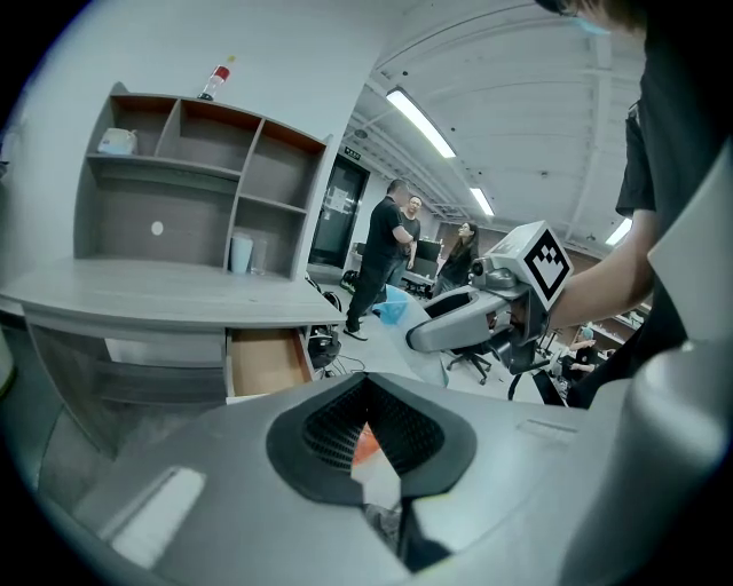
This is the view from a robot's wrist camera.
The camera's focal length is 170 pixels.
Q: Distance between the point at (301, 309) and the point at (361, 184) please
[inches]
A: Approximately 157.5 in
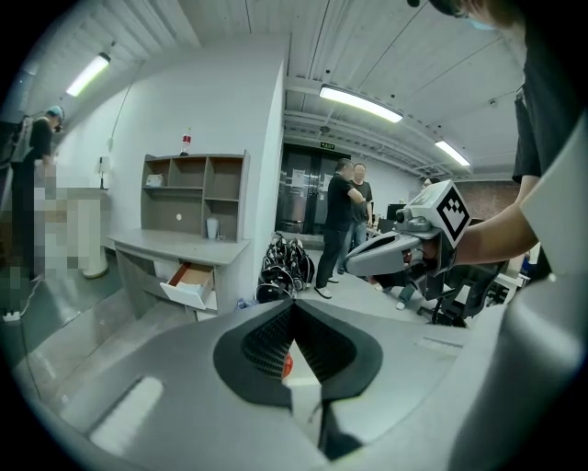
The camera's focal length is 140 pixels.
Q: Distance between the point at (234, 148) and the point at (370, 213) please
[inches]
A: Approximately 83.5 in
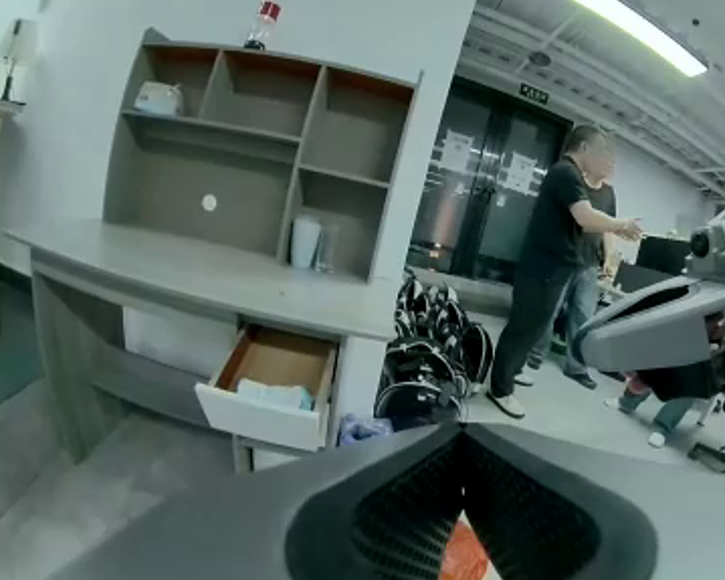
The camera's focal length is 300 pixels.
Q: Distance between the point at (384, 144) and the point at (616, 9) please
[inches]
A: Approximately 70.5 in
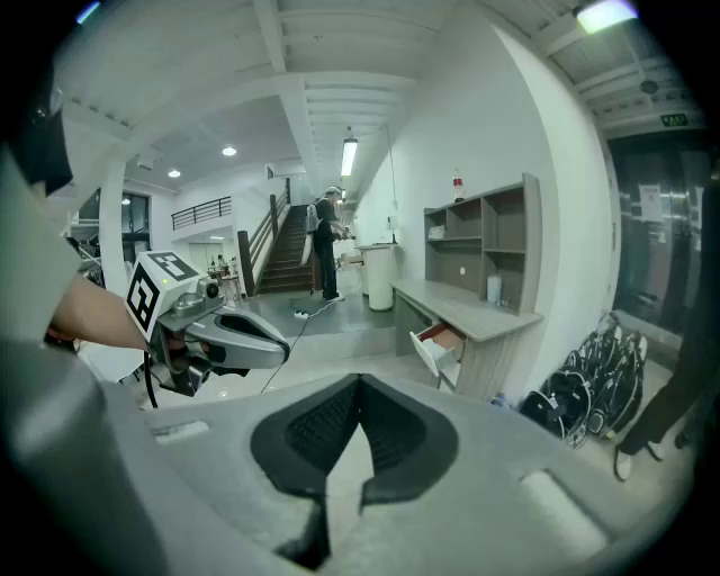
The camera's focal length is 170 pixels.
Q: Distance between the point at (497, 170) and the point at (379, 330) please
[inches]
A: Approximately 58.4 in
